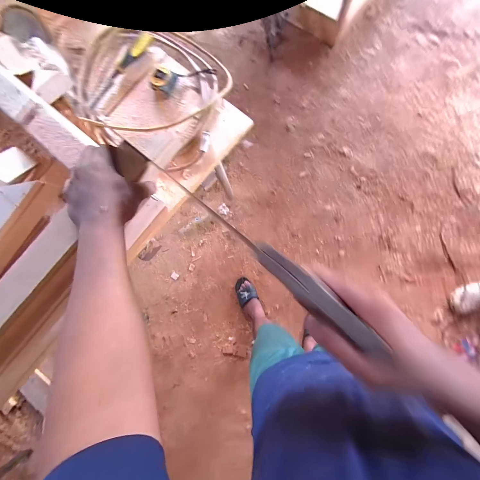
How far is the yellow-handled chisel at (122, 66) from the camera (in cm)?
58.7
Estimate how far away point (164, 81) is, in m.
0.549
